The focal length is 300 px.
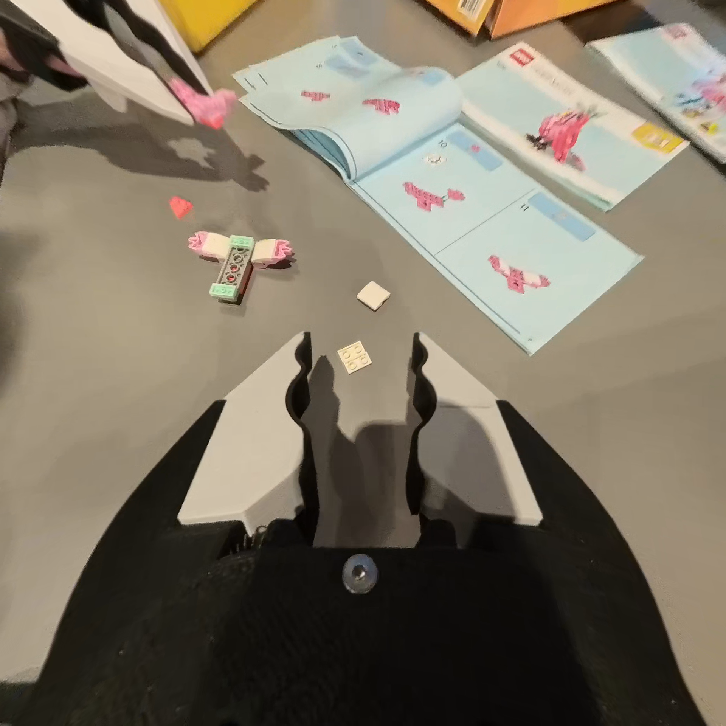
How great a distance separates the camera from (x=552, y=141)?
26.9 centimetres

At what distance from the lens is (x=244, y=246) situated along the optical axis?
210 mm

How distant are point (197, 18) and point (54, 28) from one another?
21.2cm

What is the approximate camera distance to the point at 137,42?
254 mm

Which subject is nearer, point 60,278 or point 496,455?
point 496,455

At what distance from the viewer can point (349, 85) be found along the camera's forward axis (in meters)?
0.297

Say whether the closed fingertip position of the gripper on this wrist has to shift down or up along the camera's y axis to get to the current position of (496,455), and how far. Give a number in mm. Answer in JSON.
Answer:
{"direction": "down", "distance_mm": 36}

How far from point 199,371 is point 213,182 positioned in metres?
0.167

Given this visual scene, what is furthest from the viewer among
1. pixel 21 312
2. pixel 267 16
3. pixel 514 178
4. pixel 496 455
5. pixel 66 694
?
pixel 267 16

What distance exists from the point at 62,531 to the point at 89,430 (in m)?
0.051

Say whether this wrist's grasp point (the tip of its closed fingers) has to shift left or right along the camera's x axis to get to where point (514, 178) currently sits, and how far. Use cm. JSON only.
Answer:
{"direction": "right", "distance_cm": 12.6}

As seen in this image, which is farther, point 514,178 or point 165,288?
point 514,178

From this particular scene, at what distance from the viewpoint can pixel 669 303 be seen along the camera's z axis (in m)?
0.208

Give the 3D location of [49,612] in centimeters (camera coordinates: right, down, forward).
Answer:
(-14.6, 11.6, 14.2)

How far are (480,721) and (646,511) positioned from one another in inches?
7.28

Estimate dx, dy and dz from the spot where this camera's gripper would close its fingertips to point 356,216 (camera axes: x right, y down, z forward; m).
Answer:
(-0.005, -0.101, 0.084)

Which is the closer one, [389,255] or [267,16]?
[389,255]

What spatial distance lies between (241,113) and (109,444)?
0.990 feet

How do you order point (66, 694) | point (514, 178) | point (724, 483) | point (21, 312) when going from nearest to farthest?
point (66, 694)
point (724, 483)
point (21, 312)
point (514, 178)

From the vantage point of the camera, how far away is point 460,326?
20.1 centimetres

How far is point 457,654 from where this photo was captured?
1.65 inches

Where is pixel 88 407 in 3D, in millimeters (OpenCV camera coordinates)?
(-161, 26, 179)

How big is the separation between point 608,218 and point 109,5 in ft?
1.202

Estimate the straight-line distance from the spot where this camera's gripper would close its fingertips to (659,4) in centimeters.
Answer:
59.9

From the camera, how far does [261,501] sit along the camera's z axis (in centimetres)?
6.5

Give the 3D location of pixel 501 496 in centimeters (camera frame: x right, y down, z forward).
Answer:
(3.0, 2.9, 6.6)

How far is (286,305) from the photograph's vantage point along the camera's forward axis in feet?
0.677
